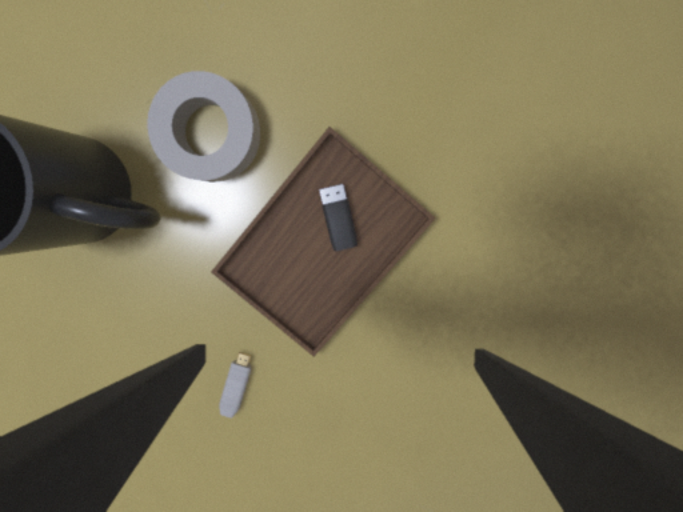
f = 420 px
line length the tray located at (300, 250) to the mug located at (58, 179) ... 128 millimetres
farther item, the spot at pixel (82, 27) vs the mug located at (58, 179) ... The spot at pixel (82, 27)
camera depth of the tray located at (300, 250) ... 255 millimetres
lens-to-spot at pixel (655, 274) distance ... 253 millimetres
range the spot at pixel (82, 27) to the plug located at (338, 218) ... 189 millimetres
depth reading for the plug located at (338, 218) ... 244 millimetres
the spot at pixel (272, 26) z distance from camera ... 243 millimetres
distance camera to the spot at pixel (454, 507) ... 275 millimetres
